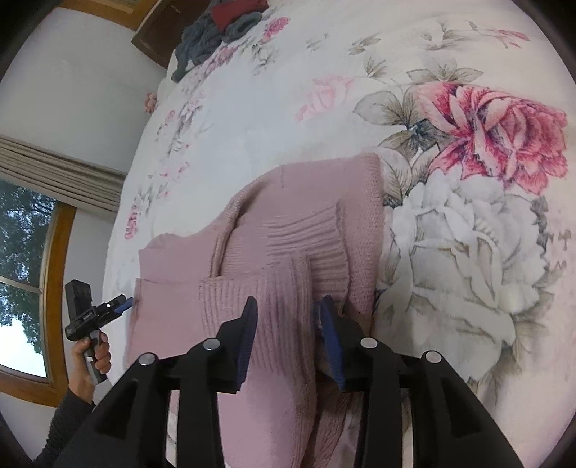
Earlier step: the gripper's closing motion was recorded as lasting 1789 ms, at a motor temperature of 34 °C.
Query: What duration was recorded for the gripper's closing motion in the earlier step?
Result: 1789 ms
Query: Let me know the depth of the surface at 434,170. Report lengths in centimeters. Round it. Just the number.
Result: 11
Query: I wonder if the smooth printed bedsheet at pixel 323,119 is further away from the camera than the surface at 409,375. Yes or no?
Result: yes
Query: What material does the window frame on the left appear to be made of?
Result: Brown wood
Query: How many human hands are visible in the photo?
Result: One human hand is visible.
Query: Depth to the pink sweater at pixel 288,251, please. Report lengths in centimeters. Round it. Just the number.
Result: 16
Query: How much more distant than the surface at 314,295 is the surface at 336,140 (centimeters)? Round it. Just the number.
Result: 3
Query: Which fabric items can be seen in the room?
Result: Floral bedsheet, pink garment, dark grey cloth, red cloth
